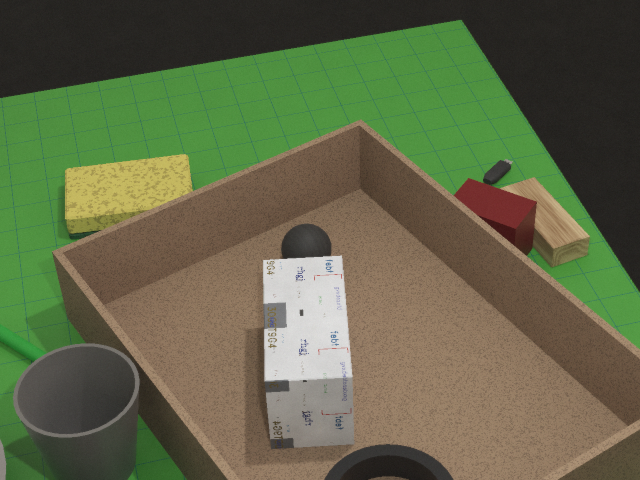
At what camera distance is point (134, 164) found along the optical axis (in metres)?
1.164

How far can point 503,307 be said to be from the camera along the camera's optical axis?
102.6 centimetres

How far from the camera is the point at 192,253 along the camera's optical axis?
1084mm

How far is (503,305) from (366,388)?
5.42 inches

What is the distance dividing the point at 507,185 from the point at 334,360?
33.9 cm

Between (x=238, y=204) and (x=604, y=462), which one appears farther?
(x=238, y=204)

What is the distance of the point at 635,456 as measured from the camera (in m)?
0.865

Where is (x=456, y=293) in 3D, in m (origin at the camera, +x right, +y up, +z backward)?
(0.114, -0.045, -1.053)

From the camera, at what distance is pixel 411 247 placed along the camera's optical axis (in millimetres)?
1098

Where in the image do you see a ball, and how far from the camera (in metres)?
[306,242], 1.049 metres

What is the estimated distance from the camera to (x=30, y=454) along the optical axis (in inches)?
37.16

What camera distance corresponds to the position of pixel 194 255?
3.565ft

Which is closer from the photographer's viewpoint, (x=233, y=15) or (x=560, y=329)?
(x=560, y=329)

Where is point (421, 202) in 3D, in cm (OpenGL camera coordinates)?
(8.6, 3.2, -107.4)

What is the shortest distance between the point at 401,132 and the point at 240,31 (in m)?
1.878

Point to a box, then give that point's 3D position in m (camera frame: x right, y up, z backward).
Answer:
(307, 353), at (-0.009, -0.081, -0.904)

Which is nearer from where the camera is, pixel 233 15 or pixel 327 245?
pixel 327 245

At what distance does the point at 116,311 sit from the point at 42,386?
0.151 meters

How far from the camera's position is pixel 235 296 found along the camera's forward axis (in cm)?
106.0
